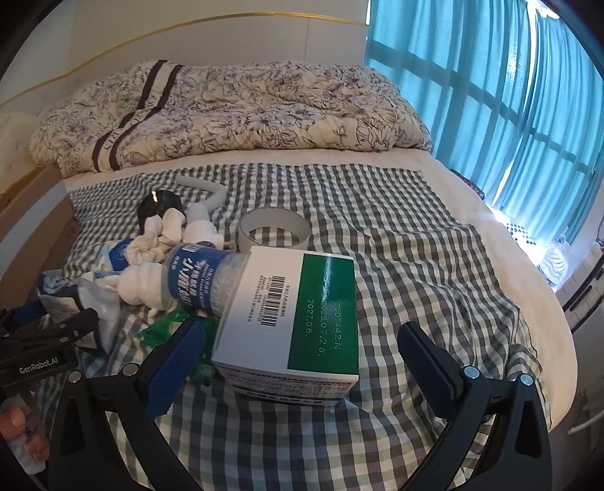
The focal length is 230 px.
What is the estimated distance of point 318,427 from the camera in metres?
0.131

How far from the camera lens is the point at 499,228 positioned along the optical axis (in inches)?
13.86

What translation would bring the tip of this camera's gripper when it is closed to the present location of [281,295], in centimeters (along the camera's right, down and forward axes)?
(-1.3, -1.2, 0.6)

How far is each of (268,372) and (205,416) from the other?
9.9cm

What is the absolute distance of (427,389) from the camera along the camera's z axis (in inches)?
2.68

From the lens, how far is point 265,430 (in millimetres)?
129

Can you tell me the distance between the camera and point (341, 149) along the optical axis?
56.8cm

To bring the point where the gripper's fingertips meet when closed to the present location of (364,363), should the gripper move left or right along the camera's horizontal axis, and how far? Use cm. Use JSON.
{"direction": "right", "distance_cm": 5.3}

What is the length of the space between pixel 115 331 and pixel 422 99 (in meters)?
1.780

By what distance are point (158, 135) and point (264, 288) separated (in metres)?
0.628

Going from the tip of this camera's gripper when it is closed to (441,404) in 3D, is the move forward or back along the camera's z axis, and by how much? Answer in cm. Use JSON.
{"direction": "back", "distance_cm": 7.3}

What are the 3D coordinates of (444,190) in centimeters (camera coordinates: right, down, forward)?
(32.1, -14.2, 44.0)

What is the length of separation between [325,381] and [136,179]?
1.802ft

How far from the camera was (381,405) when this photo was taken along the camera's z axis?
0.149 meters

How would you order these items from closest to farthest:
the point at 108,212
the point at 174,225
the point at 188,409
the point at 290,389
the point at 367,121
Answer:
the point at 290,389
the point at 188,409
the point at 174,225
the point at 108,212
the point at 367,121

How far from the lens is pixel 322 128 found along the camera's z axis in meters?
0.522

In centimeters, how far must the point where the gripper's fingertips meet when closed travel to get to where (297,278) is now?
2.7

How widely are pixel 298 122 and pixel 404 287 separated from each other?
490 millimetres

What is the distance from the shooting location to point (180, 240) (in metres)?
0.255

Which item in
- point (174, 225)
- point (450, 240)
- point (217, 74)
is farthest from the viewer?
point (217, 74)

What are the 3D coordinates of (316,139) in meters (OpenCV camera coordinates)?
(0.037, -0.287, 0.533)

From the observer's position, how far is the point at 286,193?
370 millimetres

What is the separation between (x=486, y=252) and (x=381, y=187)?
0.236 m

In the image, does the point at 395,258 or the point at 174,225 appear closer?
the point at 174,225

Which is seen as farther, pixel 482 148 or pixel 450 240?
pixel 482 148

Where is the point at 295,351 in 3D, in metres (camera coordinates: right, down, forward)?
(-0.003, 0.049, 0.110)

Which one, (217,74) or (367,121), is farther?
(217,74)
